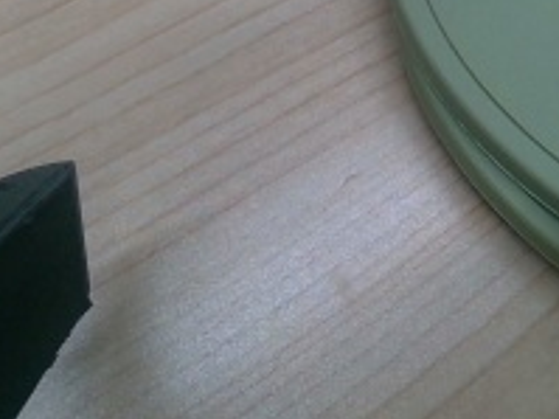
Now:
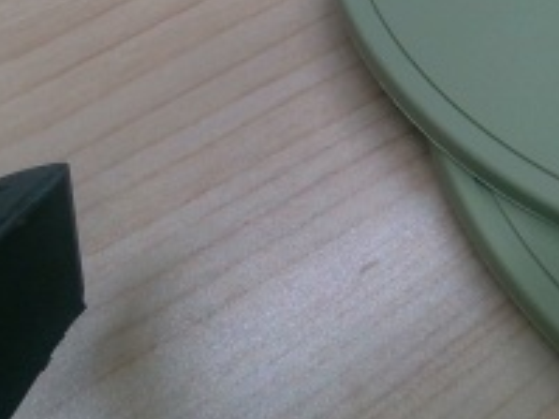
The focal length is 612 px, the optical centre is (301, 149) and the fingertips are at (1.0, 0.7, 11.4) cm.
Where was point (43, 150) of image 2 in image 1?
[37, 83]
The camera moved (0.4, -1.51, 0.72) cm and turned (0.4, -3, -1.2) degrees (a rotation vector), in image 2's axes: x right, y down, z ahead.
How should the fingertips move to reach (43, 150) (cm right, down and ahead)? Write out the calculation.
Match in image 1: (37, 83)
Lens distortion: small
Without the rotation = (37, 83) rotated by (-0.4, 3, 1.2) degrees = (76, 84)
Disparity in y = 84 − 150 = -66 px
Pixels from centre = 84 − 149 = -65 px
Depth = (focal length × move down − pixels from centre × move ahead) ÷ disparity = (612 × (-1.51) − (-65) × 0.72) ÷ (-66) = (-924.12 − (-46.8)) ÷ (-66) = -877.32 ÷ (-66) = 13.3 cm
Right of the camera = (x − centre x) × depth ÷ focal length = (43 − 301) × 13.3 ÷ 612 = -5.6 cm
Down from the camera = (y − centre y) × depth ÷ focal length = (150 − 149) × 13.3 ÷ 612 = 0.0 cm
From the fingertips = (right, down, depth) − fingertips = (-5.6, 0.0, 13.3) − (1.0, 0.7, 11.4) = (-6.6, -0.7, 1.9) cm
Between the fingers? no
